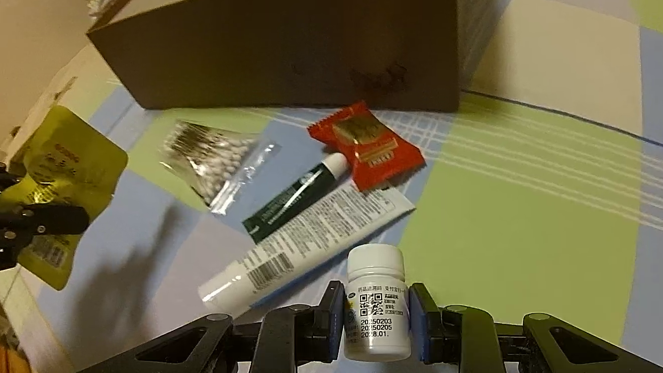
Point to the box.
[287, 56]
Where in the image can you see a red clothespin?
not in frame
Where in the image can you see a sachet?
[60, 175]
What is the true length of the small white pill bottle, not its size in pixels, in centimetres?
4.3 centimeters
